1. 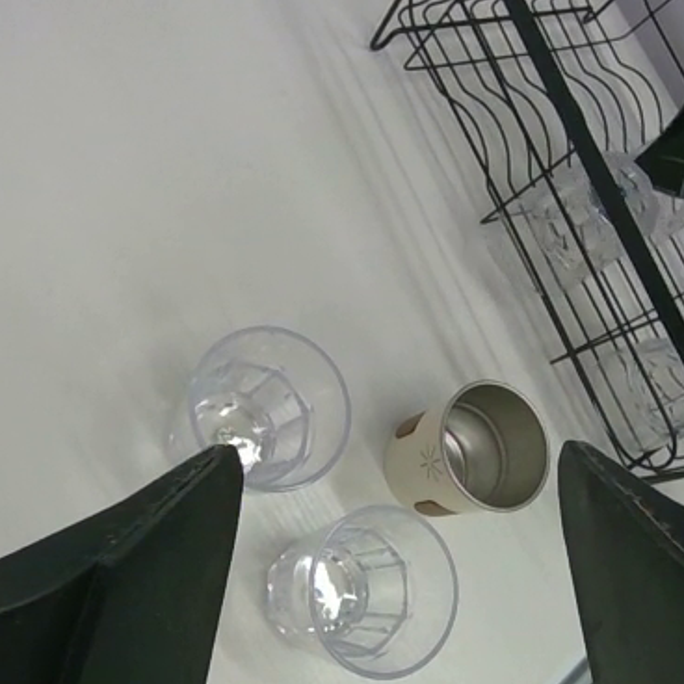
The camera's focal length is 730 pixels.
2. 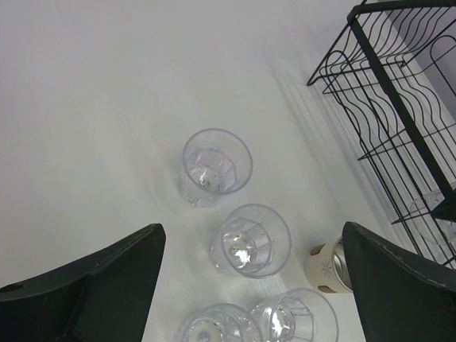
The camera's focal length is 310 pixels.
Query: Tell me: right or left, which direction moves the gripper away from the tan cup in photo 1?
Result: Left
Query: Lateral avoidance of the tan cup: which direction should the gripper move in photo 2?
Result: Left
